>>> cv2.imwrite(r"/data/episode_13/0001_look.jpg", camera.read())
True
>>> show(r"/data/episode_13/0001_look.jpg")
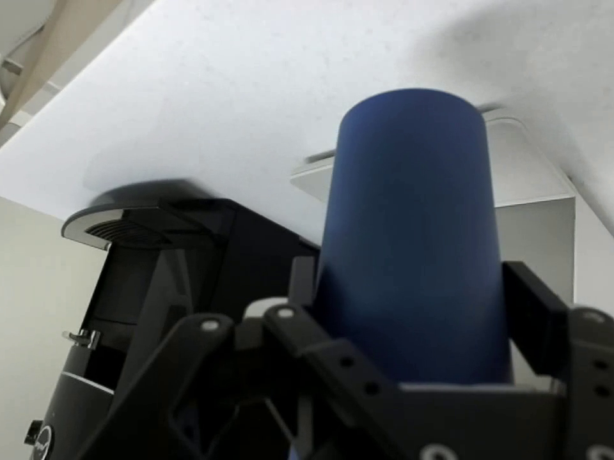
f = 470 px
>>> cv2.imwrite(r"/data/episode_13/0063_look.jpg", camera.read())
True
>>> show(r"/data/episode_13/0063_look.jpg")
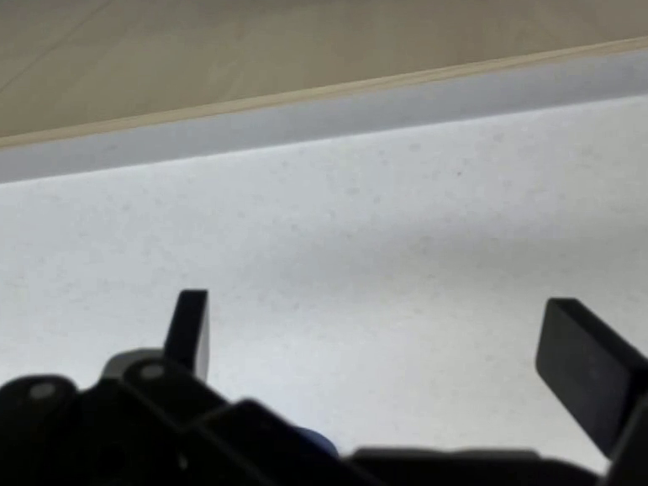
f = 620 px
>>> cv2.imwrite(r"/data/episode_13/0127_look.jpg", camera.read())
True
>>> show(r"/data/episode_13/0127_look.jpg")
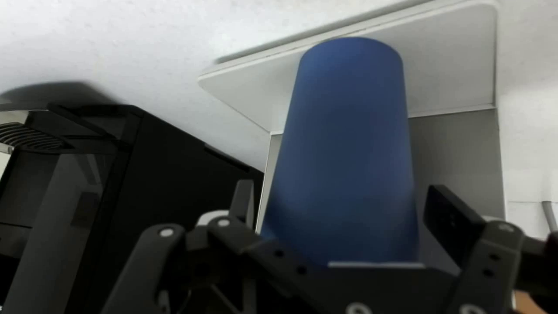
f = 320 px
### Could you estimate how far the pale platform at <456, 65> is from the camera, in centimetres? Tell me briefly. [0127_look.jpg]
The pale platform at <456, 65> sits about 17.4 cm away.

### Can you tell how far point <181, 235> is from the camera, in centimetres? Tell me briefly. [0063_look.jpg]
Approximately 31.4 cm.

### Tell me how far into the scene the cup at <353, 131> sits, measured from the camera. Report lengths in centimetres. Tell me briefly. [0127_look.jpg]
Close to 14.4 cm.

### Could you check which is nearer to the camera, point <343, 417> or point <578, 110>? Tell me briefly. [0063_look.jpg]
Point <578, 110>, I think.

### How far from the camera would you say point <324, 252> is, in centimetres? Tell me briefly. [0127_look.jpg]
Roughly 12.4 cm.

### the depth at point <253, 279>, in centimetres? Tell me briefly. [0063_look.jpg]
Estimated at 32.7 cm.

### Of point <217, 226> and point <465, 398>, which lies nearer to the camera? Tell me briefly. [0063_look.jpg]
Looks like point <217, 226>.

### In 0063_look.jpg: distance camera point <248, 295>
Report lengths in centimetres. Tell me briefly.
Approximately 33.3 cm.

